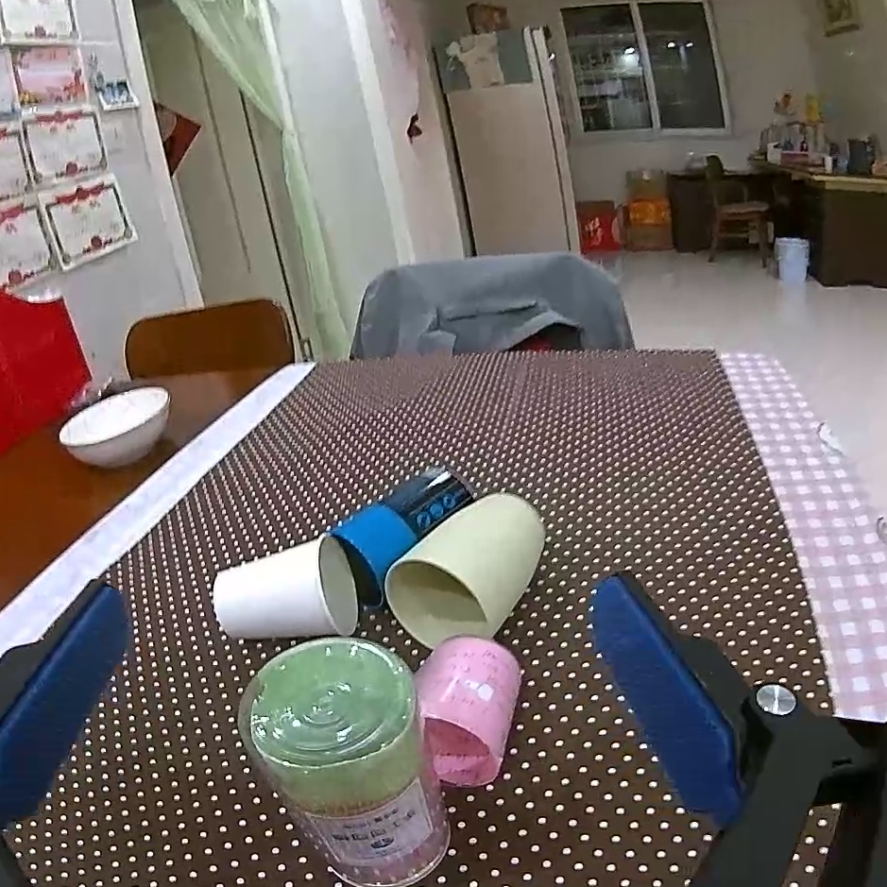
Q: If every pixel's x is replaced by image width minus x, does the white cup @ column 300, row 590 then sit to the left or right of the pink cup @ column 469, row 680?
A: Right.
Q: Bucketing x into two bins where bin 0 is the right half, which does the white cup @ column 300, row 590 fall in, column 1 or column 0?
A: Column 1.
